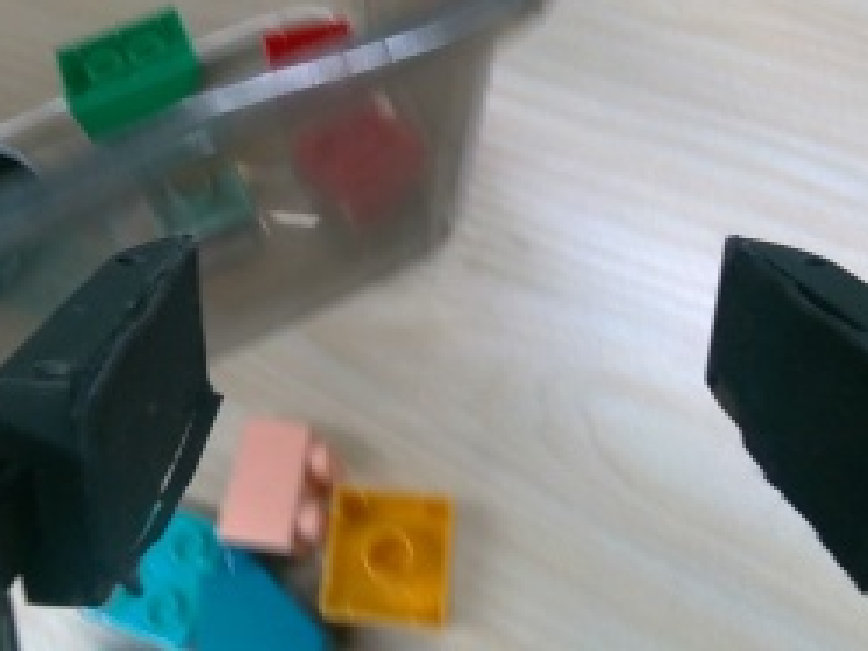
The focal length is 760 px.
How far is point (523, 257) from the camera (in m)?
0.26
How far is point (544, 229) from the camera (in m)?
0.26
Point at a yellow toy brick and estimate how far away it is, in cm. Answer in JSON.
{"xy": [390, 544], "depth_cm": 19.9}
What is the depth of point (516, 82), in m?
0.29
